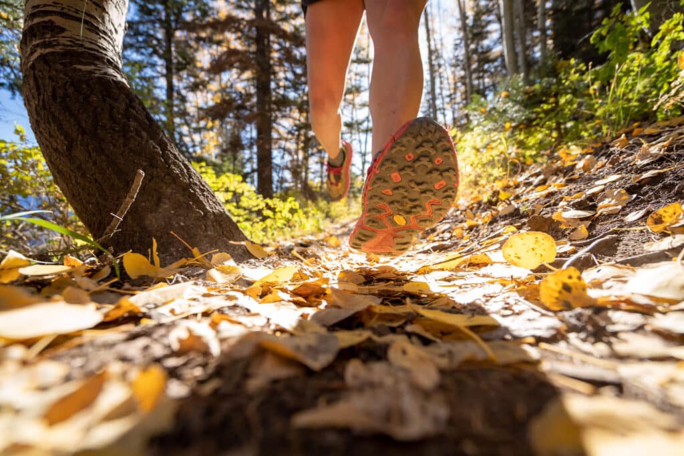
the running shoe seen at x=406, y=188, width
4.7 inches
Need depth of the small branch seen at x=123, y=206 from the camera.
16.5 inches
Jaw opening for the small branch seen at x=123, y=206?
0.4 inches
